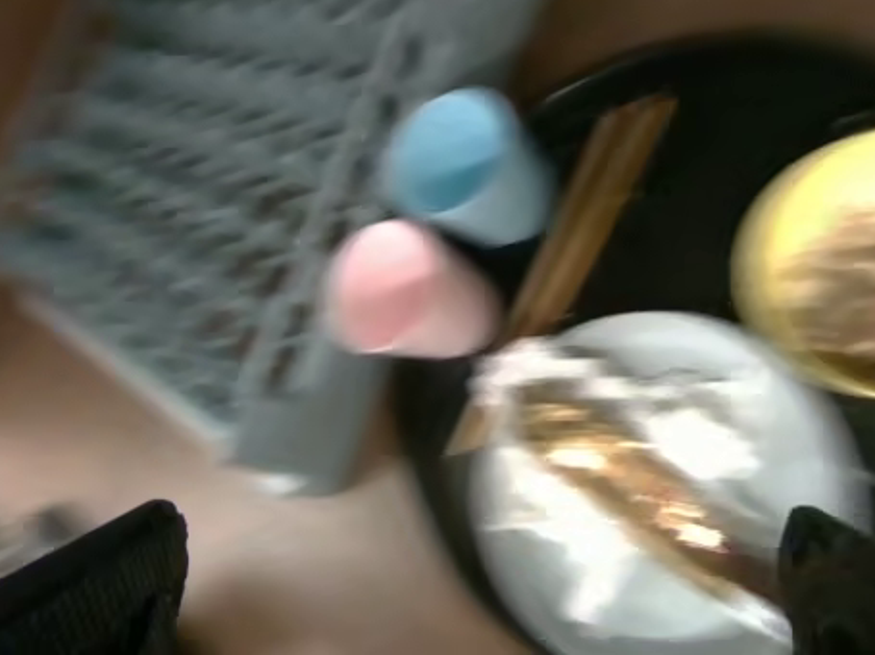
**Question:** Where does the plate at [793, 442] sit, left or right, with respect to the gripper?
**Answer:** right

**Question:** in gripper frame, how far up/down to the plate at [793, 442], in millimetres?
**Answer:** down: 113mm

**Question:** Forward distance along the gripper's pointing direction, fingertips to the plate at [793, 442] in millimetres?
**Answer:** 176mm

